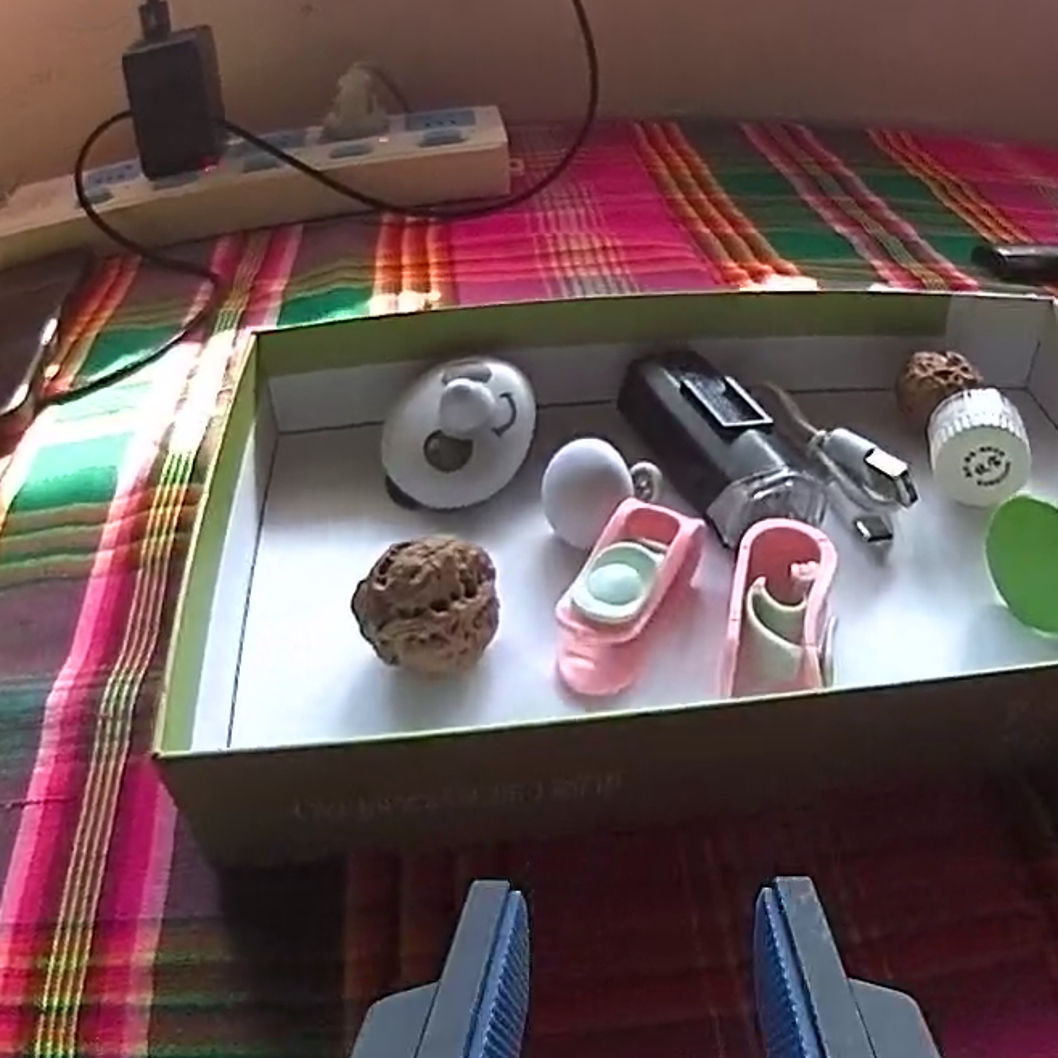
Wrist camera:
With left and right reversed by mistake, which of the brown walnut or the black cylinder at (719, 442) would be picked as 'the one on the right'?
Answer:
The brown walnut
If the image were flipped so that up becomes down, which side of the brown walnut would the white ball be on, right or left?
Answer:
Right
Which edge of the photo, left or right, is the black cylinder at (719, 442) nearer to?
Answer:
Right
If a banner gradually covered the image from the bottom up, which of the black cylinder at (719, 442) or the brown walnut would be hidden first?
Answer:
The brown walnut
For someone facing the lens head-on, which arm, left or right, would have to reach across their body to touch the white cap at (980, 447)?
Answer:
Right
Which way does the white ball slide in the picture if it's pulled away from the white cap at (980, 447), left or right?
Answer:
Left
